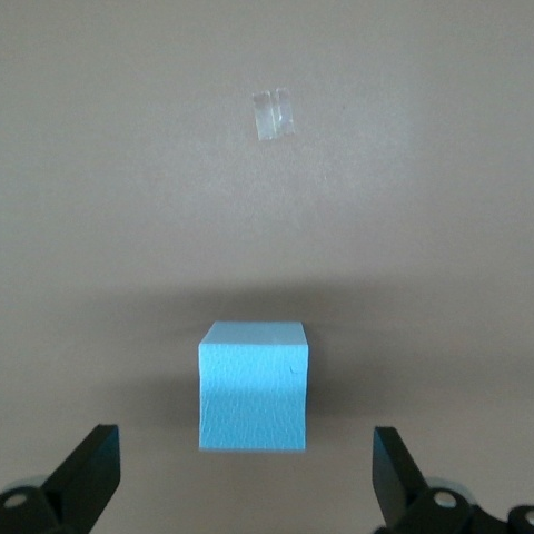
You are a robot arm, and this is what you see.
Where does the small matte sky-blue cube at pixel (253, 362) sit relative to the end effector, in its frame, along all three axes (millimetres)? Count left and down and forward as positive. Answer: (+0, -17, +39)
